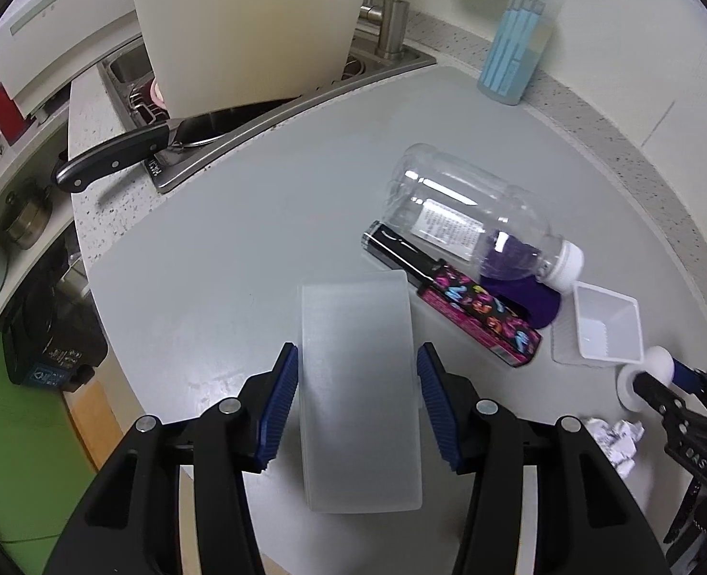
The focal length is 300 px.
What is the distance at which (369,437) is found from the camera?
4.43 inches

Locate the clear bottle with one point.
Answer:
[457,217]

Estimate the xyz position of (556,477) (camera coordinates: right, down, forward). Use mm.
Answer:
(50, 48, 48)

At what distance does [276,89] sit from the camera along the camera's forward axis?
10.22 inches

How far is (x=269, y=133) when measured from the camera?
0.23 m

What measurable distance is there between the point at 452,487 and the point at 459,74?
46.2cm

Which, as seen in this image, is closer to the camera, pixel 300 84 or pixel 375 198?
pixel 375 198

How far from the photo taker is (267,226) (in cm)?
19.1

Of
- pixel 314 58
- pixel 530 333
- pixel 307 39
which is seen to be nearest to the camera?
pixel 530 333

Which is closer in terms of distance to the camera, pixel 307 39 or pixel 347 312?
pixel 347 312

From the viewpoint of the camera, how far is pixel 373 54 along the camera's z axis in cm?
32.4

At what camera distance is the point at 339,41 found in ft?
0.85

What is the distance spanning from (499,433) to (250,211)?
0.20 meters

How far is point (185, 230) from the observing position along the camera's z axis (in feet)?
0.61

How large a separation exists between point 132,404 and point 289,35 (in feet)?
1.11

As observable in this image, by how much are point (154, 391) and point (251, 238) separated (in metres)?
0.12

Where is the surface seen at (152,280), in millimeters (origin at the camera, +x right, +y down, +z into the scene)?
(-139, -4, 170)

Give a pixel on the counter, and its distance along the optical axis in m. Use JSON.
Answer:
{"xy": [270, 236], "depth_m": 0.189}

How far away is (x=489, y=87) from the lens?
0.936ft
